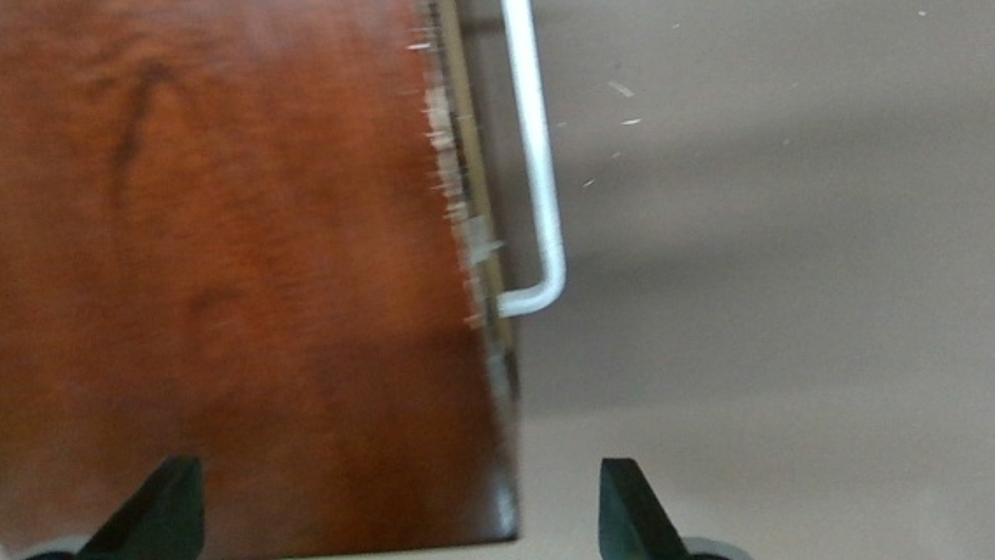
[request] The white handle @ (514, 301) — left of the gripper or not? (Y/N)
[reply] N
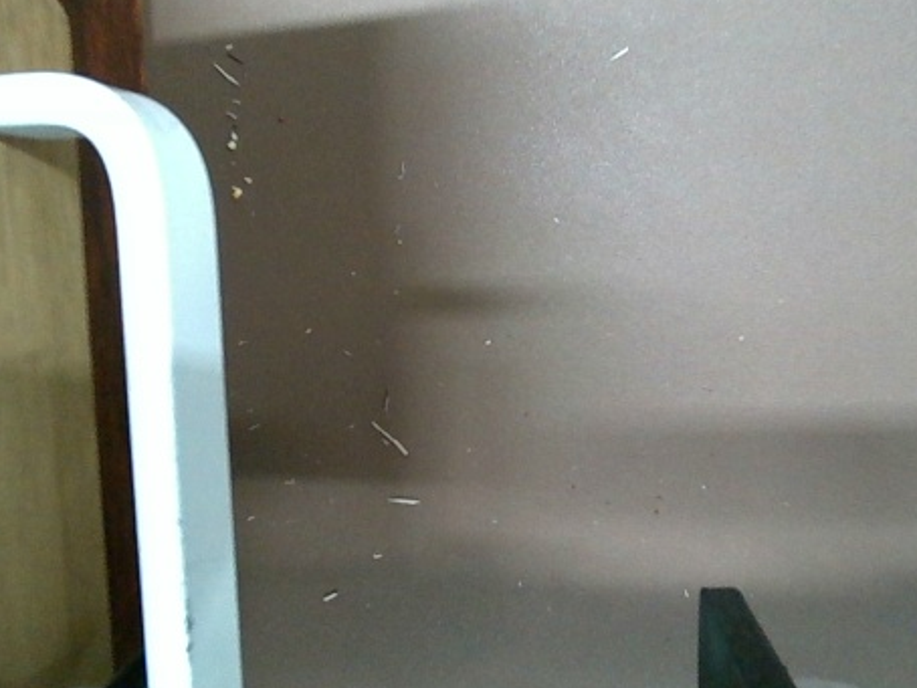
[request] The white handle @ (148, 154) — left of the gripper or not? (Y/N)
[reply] Y
